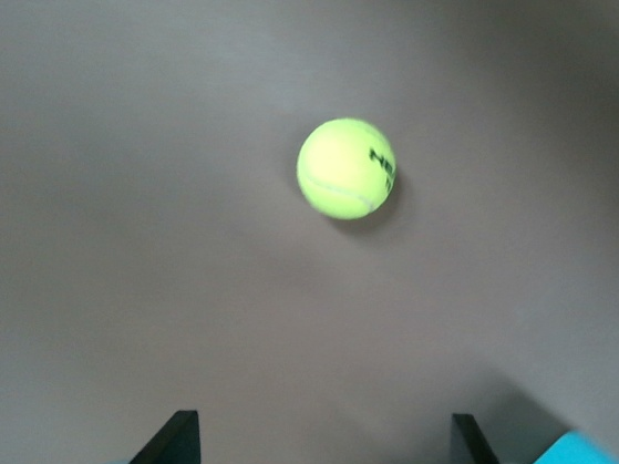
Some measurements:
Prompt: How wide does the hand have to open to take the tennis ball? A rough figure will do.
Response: ~6 cm

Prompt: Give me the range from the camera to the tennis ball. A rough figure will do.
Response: ~27 cm

